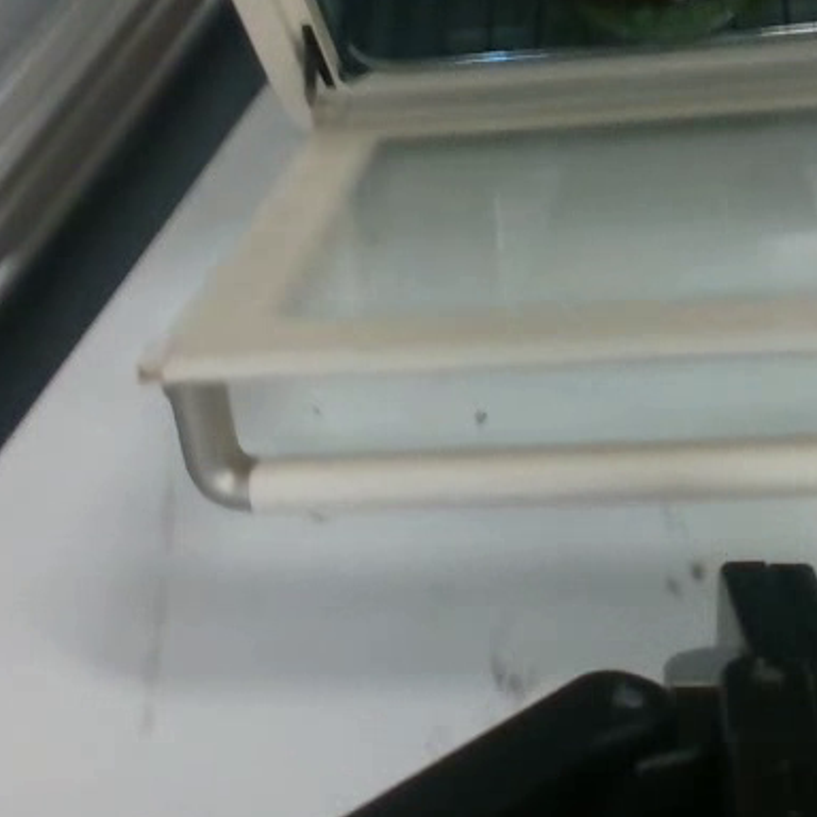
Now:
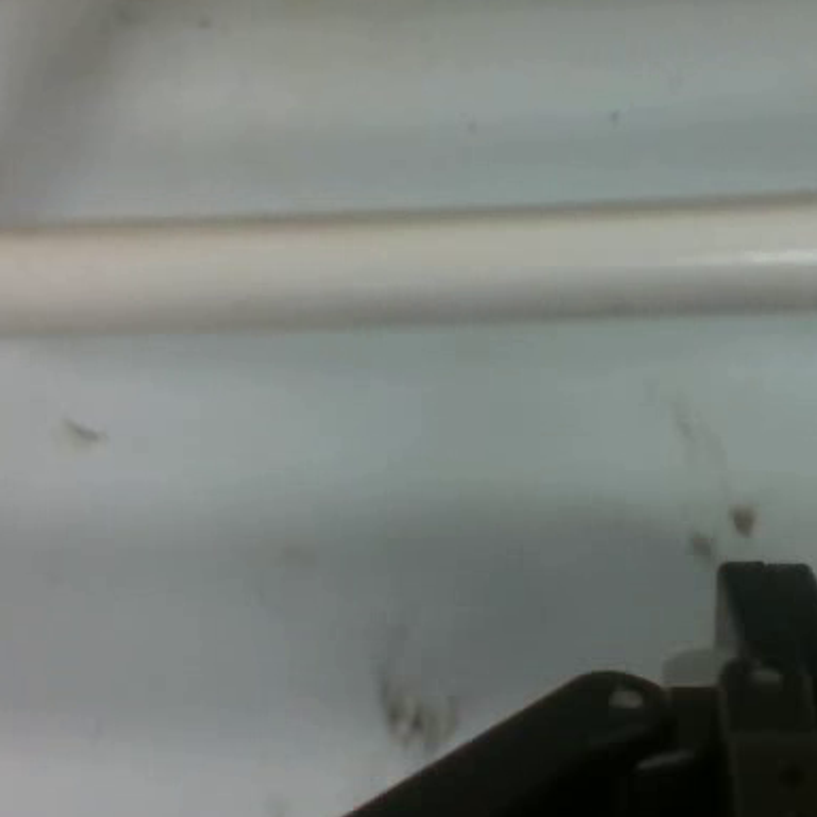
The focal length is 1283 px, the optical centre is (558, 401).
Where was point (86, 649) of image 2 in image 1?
[328, 643]
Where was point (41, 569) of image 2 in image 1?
[299, 596]
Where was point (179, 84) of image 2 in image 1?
[354, 277]
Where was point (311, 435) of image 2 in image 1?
[446, 515]
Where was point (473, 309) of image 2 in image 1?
[532, 494]
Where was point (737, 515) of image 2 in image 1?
[693, 564]
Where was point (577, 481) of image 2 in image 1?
[601, 544]
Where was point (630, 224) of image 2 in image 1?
[606, 453]
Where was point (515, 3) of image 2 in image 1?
[566, 214]
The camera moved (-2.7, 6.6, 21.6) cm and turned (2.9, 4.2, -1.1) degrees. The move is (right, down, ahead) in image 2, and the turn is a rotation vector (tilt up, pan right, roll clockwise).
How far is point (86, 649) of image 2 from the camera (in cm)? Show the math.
Match in image 1: (328, 643)
Lens distortion: small
Without the rotation = (328, 643) rotated by (-2.9, -4.2, 1.1) degrees = (221, 710)
Shift in x = 221 - 86 = 135 px
Pixels from centre = 221 - 558 = -337 px
Depth = (focal length * move right - pixels from centre * move ahead) / shift = (1283 * (-2.7) - (-337) * 21.6) / 135 = (-3464.1 - (-7279.2)) / 135 = 3815.1 / 135 = 28.3 cm
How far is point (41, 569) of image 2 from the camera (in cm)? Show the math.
Match in image 1: (299, 596)
Lens distortion: small
Without the rotation = (299, 596) rotated by (-2.9, -4.2, 1.1) degrees = (192, 661)
Shift in x = 192 - 41 = 151 px
Pixels from centre = 192 - 558 = -366 px
Depth = (focal length * move right - pixels from centre * move ahead) / shift = (1283 * (-2.7) - (-366) * 21.6) / 151 = (-3464.1 - (-7905.6)) / 151 = 4441.5 / 151 = 29.4 cm
